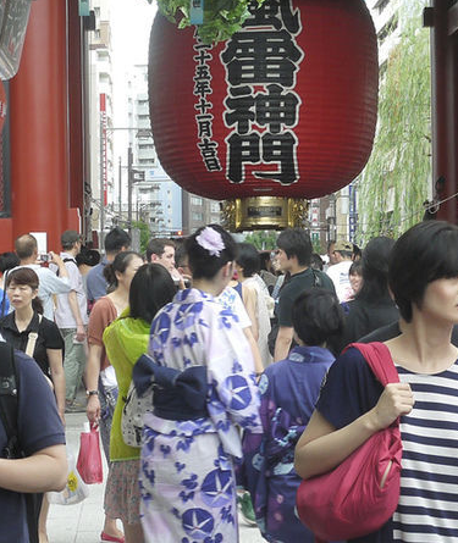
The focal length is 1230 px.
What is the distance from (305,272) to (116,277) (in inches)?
57.2

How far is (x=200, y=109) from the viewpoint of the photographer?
13.1 meters

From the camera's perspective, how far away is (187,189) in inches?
565

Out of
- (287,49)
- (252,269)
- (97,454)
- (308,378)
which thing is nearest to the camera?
(308,378)

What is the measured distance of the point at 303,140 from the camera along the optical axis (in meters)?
13.1

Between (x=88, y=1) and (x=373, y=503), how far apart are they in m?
2.34

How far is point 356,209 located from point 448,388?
38248 mm

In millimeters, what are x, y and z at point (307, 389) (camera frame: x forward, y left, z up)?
(4467, -285, -433)

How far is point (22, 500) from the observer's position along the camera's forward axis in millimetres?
3139

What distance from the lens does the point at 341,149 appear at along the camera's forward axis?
528 inches

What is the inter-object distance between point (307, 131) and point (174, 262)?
497 cm

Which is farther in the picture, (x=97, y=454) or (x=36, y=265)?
(x=36, y=265)

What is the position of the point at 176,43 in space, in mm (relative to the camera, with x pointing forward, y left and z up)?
(13367, 567, 2457)

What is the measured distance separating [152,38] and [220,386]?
9850 millimetres

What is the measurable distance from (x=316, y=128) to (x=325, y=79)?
1.87 feet

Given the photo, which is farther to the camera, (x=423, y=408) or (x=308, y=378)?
(x=308, y=378)

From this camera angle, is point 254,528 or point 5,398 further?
point 254,528

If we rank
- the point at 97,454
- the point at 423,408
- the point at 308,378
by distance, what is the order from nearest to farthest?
the point at 423,408 → the point at 308,378 → the point at 97,454

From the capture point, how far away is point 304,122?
13076 mm

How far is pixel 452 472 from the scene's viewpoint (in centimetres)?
284

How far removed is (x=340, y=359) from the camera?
9.69 feet

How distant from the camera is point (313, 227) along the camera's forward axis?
71.2 meters

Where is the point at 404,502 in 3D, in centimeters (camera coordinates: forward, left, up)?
(284, -41, -54)
